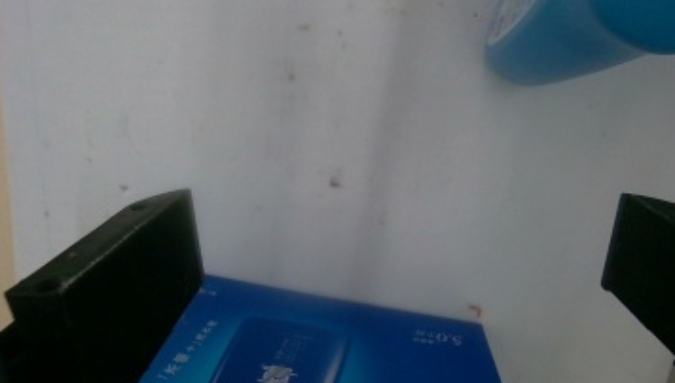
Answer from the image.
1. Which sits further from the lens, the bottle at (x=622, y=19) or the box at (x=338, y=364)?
The box sits farther back.
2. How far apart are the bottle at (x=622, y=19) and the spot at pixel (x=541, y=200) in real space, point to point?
17.9 cm
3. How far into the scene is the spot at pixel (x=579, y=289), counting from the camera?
Roughly 27.8 cm.
